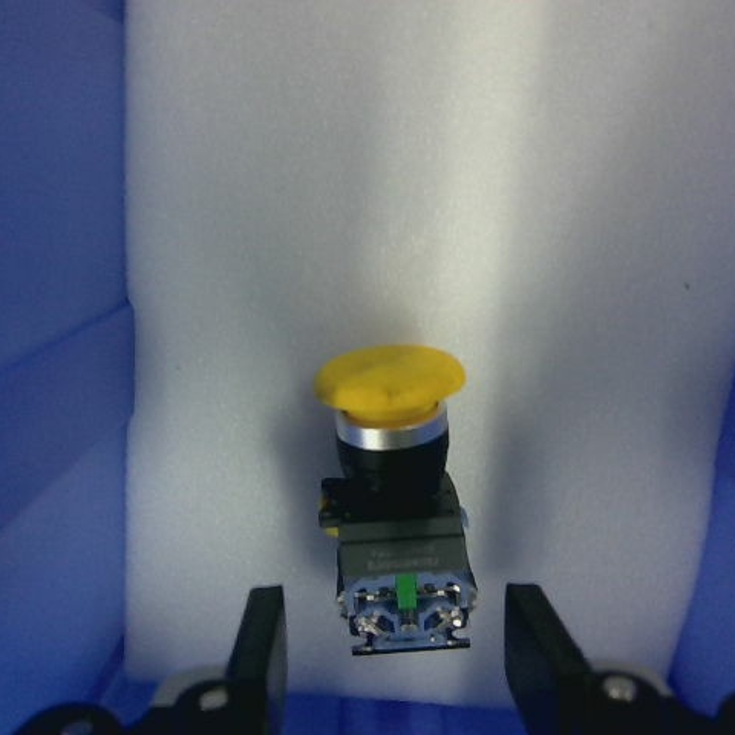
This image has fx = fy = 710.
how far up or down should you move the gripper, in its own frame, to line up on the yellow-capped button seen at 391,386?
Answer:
5.1 cm up
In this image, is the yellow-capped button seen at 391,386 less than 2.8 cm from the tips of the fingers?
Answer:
No
